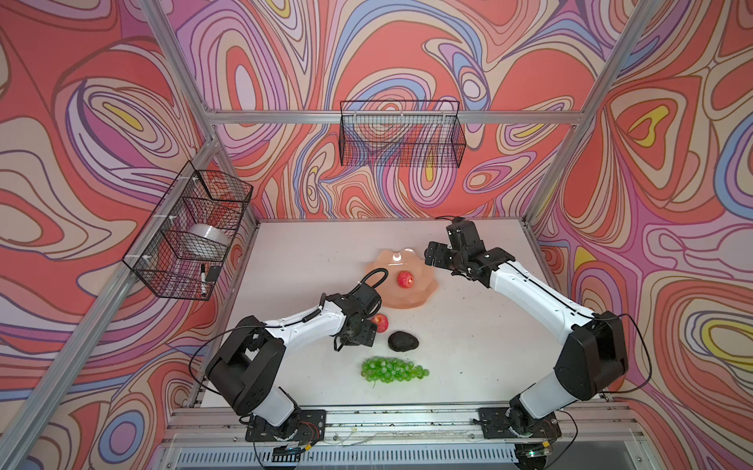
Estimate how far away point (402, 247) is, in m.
1.074
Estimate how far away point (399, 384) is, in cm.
80.7
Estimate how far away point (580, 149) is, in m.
0.974
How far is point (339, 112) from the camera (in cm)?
88.1
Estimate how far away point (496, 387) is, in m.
0.821
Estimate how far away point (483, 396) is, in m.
0.816
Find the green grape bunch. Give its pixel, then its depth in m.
(378, 369), 0.796 m
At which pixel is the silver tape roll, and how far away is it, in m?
(217, 234), 0.750 m
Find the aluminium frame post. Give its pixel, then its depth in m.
(597, 94), 0.864 m
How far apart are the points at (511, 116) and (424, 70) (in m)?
0.711
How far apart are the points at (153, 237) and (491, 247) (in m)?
1.085
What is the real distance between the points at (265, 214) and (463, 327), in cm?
92.5
